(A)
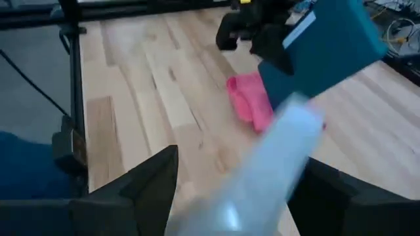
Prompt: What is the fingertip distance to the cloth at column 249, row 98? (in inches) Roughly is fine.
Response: Around 11 in.

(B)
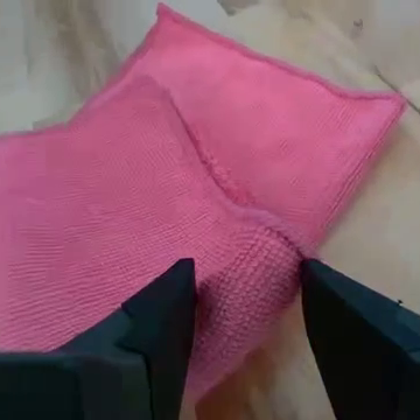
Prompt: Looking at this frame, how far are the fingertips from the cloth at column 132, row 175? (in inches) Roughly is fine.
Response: Around 3 in.

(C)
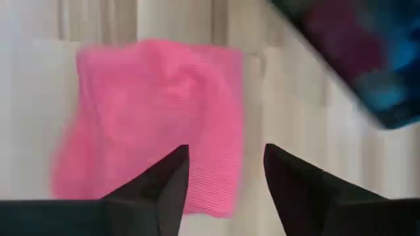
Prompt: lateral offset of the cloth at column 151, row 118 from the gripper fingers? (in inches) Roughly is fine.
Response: Left 2 in.

